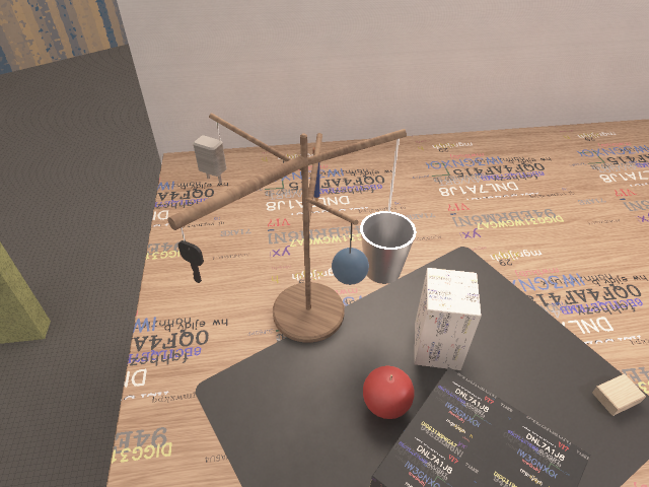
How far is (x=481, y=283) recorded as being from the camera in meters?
0.824

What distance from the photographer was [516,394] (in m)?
0.680

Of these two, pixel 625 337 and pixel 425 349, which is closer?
pixel 425 349

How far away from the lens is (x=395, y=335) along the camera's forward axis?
74.9cm

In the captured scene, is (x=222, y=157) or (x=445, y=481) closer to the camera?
(x=445, y=481)

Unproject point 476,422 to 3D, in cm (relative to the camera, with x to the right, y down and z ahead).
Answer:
(17.9, 21.1, 57.9)

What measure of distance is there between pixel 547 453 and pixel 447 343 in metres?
0.172

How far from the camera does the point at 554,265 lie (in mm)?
856

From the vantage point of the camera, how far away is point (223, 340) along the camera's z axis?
0.741m

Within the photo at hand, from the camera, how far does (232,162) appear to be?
1.070 m

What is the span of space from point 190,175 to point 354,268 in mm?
614

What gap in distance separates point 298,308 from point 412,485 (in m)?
0.316

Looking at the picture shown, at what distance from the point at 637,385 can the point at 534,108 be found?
688 millimetres

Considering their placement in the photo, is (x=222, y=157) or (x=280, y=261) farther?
(x=280, y=261)

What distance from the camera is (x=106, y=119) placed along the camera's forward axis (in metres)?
2.471

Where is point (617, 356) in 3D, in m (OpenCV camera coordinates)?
(0.432, 0.167, 0.725)

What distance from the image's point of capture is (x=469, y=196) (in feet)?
3.252
